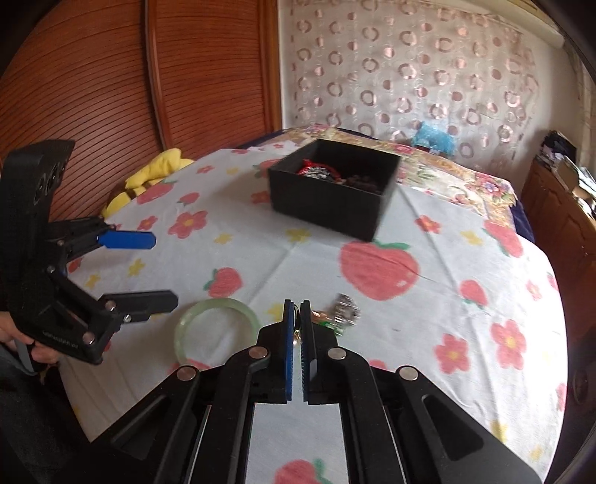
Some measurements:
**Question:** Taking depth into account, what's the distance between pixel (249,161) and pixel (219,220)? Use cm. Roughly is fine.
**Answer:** 18

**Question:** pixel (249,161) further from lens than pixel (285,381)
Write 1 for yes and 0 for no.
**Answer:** 1

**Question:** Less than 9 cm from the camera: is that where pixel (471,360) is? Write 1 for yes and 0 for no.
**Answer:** 0

